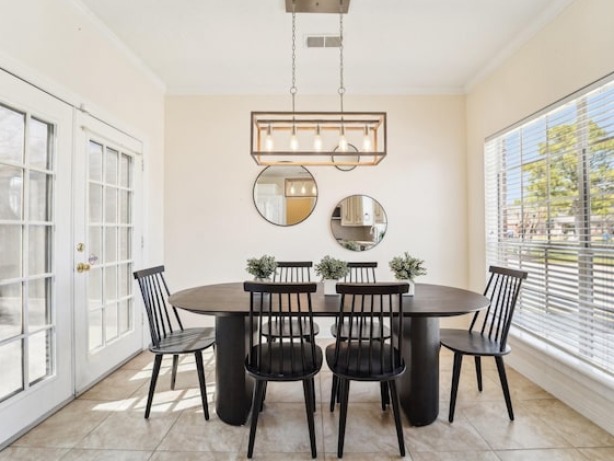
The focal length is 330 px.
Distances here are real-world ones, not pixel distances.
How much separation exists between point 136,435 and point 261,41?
3033mm

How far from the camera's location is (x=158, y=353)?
2066 mm

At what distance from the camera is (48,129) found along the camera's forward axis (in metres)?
2.18

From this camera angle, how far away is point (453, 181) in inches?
146

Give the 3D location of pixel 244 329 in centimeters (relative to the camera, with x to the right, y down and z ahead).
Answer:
(-39, 62, 208)

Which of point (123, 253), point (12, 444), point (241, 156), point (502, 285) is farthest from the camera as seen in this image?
point (241, 156)

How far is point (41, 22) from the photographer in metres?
2.06

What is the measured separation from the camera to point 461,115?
3716 mm

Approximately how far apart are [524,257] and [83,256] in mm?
3562

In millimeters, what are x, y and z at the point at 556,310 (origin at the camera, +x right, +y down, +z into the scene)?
(1851, 593, 2410)

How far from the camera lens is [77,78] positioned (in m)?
2.37

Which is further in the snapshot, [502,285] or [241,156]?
[241,156]

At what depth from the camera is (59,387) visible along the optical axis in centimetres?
224

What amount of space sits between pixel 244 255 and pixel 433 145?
98.2 inches

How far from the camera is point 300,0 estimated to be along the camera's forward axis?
230cm

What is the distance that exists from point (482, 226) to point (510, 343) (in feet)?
3.86

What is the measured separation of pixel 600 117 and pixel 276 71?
2661 mm

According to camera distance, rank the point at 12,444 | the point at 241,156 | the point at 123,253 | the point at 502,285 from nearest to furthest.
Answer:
the point at 12,444
the point at 502,285
the point at 123,253
the point at 241,156

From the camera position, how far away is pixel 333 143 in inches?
146

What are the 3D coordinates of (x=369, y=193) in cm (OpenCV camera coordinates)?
(71, -42, 371)

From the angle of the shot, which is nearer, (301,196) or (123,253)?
(123,253)

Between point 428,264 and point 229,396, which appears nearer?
point 229,396

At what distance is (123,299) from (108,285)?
0.25 metres
